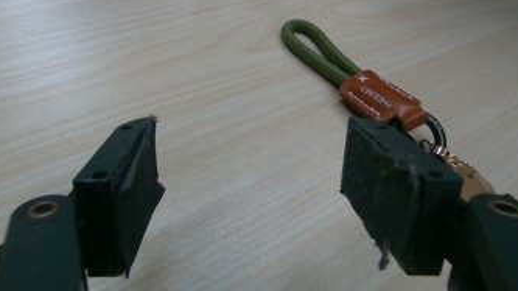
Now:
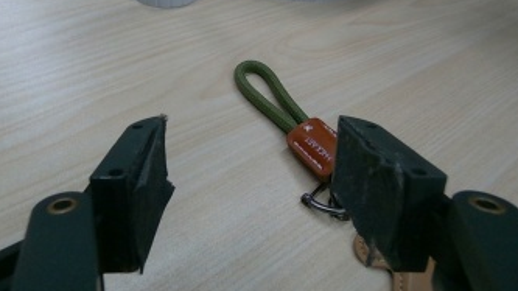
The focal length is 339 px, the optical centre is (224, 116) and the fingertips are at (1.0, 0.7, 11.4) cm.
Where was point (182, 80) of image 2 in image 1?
[228, 35]
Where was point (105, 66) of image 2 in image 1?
[149, 18]
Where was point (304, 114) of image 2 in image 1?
[357, 68]
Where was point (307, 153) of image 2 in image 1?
[363, 101]
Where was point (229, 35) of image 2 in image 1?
out of view
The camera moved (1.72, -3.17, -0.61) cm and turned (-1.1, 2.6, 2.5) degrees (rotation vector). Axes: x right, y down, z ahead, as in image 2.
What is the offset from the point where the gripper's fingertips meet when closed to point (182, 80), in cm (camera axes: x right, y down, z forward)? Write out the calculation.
Match in image 1: (228, 35)
Lens distortion: small
Corrected for the turn = (228, 35) rotated by (1.1, -2.6, -2.5) degrees = (209, 28)
Parallax in y = 28 - 80 = -52 px
Pixels from centre = 28 - 116 = -88 px
Depth = (focal length * move down - pixels from centre * move ahead) / parallax = (339 * (-3.17) - (-88) * (-0.61)) / (-52) = (-1074.63 - 53.68) / (-52) = -1128.31 / (-52) = 21.7 cm
Right of the camera = (x - centre x) * depth / focal length = (182 - 224) * 21.7 / 339 = -2.7 cm
Down from the camera = (y - centre y) * depth / focal length = (80 - 116) * 21.7 / 339 = -2.3 cm
From the fingertips = (right, down, depth) - fingertips = (-2.7, -2.3, 21.7) - (1.0, 0.7, 11.4) = (-3.7, -3.0, 10.3) cm
Would the fingertips close on that exact spot? no
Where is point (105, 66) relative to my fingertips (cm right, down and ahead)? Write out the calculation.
Match in image 1: (149, 18)
Lens distortion: small
Corrected for the turn = (149, 18) rotated by (1.1, -2.6, -2.5) degrees = (128, 14)
Parallax in y = 14 - 66 = -52 px
Pixels from centre = 14 - 116 = -102 px
Depth = (focal length * move down - pixels from centre * move ahead) / parallax = (339 * (-3.17) - (-102) * (-0.61)) / (-52) = (-1074.63 - 62.22) / (-52) = -1136.85 / (-52) = 21.9 cm
Right of the camera = (x - centre x) * depth / focal length = (105 - 224) * 21.9 / 339 = -7.7 cm
Down from the camera = (y - centre y) * depth / focal length = (66 - 116) * 21.9 / 339 = -3.2 cm
From the fingertips = (right, down, depth) - fingertips = (-7.7, -3.2, 21.9) - (1.0, 0.7, 11.4) = (-8.7, -3.9, 10.5) cm
Would the fingertips close on that exact spot? no
